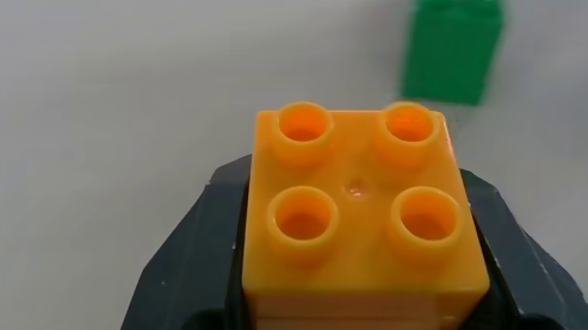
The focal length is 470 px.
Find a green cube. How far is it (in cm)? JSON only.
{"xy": [457, 18], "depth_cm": 16.2}
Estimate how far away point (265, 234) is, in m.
0.07
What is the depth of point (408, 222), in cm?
6.7
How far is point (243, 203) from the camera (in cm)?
7.5
